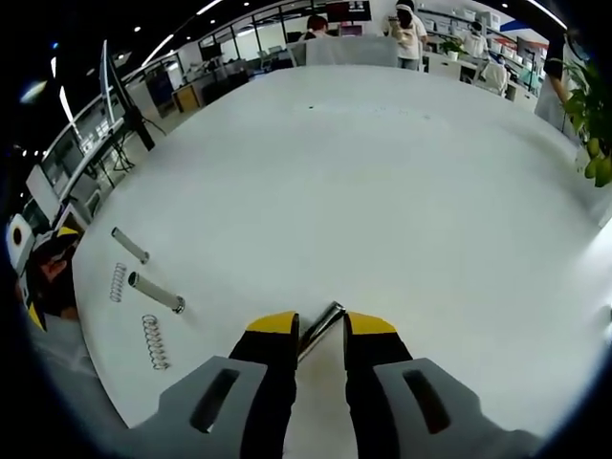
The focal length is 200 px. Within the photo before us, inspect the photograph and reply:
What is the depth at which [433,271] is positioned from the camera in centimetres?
13.3

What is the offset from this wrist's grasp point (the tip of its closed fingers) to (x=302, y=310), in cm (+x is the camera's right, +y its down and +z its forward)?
(-1.2, -0.2, 0.8)

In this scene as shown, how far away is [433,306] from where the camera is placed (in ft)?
0.385

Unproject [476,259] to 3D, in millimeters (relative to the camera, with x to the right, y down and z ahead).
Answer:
(138, 30, 129)

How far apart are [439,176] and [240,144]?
296 millimetres

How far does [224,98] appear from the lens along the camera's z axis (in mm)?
598

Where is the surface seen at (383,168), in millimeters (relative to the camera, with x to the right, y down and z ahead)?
(78, -63, 211)

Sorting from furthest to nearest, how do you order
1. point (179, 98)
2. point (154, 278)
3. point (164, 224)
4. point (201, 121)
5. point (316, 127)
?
point (179, 98)
point (201, 121)
point (316, 127)
point (164, 224)
point (154, 278)

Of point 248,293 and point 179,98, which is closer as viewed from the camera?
point 248,293

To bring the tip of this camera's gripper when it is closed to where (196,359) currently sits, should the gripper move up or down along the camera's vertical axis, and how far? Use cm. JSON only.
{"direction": "down", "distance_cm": 4.5}

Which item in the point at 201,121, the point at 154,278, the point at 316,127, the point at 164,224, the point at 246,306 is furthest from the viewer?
the point at 201,121

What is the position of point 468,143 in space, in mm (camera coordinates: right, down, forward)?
(241, -127, 230)

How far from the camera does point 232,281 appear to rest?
0.154 m

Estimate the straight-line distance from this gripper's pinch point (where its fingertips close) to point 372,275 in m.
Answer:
0.048

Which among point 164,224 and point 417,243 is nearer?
point 417,243

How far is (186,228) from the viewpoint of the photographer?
20.2 centimetres

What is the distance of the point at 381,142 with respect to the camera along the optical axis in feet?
0.805

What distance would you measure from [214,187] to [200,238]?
8.1 cm

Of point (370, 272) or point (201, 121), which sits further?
point (201, 121)

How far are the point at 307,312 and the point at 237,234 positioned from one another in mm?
100

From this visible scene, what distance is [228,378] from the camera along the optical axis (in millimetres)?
50

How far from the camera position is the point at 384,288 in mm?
133

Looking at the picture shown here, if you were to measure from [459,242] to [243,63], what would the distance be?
5445 mm

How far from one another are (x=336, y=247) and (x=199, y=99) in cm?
494.8

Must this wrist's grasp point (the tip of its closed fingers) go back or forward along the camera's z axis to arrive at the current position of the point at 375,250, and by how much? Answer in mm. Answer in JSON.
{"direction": "forward", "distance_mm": 28}

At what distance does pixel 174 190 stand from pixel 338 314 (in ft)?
0.961

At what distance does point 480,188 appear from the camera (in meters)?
0.173
